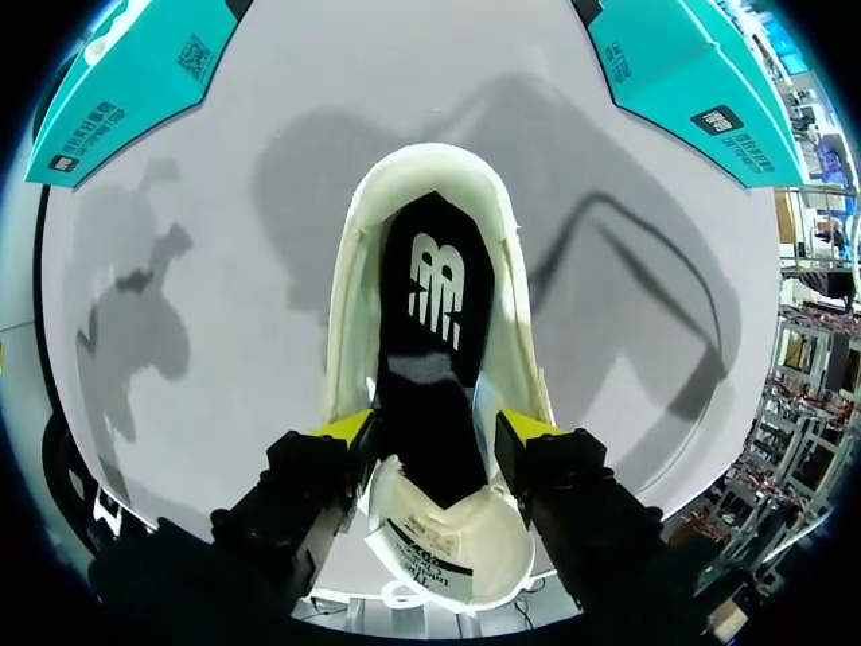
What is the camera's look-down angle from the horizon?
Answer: 78°
